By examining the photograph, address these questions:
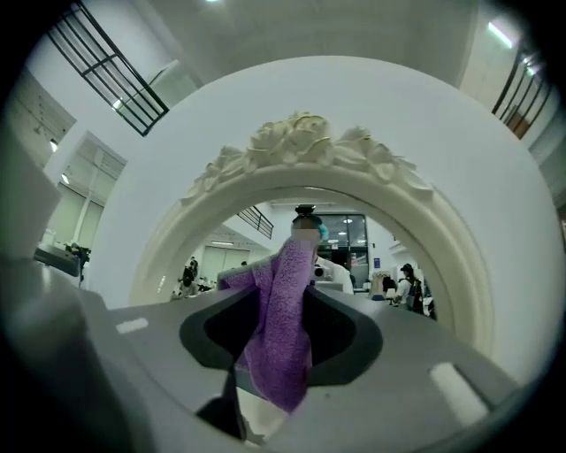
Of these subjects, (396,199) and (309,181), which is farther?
(309,181)

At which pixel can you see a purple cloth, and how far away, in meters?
(283,328), 0.081 meters

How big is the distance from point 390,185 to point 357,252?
6.60 m

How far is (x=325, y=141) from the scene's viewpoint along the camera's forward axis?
12.4cm

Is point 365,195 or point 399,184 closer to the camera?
point 399,184

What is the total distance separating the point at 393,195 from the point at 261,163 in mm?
146

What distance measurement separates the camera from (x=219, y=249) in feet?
18.45

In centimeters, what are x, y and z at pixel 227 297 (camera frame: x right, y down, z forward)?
(-3.3, 4.6, 7.2)

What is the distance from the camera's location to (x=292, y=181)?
0.15 meters

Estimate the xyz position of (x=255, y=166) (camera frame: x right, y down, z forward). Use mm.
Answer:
(-32, -67, 152)

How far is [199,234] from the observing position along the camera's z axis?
19.4cm

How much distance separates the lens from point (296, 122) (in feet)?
0.43

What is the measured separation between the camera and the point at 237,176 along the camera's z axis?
0.16 m

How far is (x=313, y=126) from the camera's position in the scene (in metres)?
0.12

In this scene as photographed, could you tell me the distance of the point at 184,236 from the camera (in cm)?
17.6

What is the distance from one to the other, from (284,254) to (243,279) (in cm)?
3.8

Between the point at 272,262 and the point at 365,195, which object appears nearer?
the point at 272,262

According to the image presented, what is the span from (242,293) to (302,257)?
0.162ft
